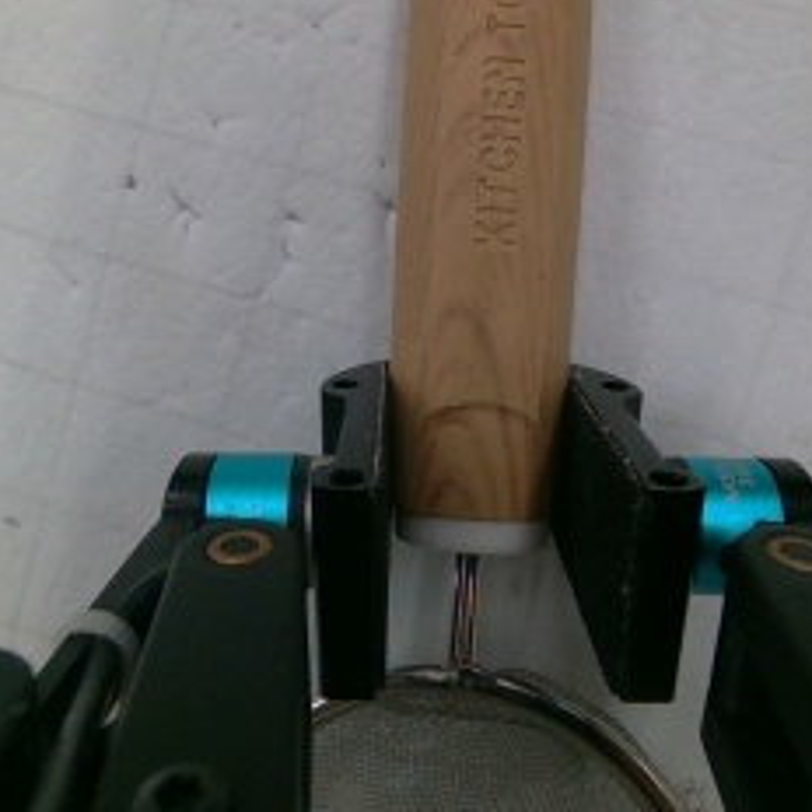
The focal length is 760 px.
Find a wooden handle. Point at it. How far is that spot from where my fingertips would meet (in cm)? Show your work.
Where the fingertips would meet: at (464, 442), depth ≈ 11.4 cm
Wooden handle: at (498, 22), depth ≈ 8.2 cm
Forward = object depth - fingertip depth = 8.2 - 11.4 = -3.2 cm
Right of the fingertips ≈ 0.1 cm
Down from the fingertips ≈ -4.8 cm
Straight-line distance = sqrt(forward^2 + right^2 + down^2) = sqrt((-3.2)^2 + 0.1^2 + (-4.8)^2) = 5.8 cm
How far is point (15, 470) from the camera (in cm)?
11.7
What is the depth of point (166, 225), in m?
0.11
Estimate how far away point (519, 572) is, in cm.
11.0
